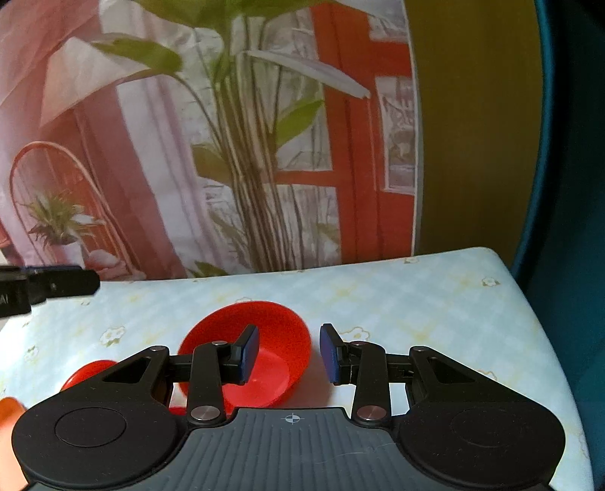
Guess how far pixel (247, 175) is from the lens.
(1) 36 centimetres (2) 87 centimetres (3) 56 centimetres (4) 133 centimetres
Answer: (1) 36 centimetres
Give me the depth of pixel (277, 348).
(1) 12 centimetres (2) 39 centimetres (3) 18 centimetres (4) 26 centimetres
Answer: (4) 26 centimetres
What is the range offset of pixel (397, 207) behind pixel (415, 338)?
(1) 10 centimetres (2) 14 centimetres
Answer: (1) 10 centimetres
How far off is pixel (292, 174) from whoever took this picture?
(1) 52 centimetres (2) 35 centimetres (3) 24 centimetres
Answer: (2) 35 centimetres
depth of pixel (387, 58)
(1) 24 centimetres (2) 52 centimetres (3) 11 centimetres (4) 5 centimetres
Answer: (1) 24 centimetres
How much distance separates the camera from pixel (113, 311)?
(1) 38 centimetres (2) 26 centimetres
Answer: (1) 38 centimetres
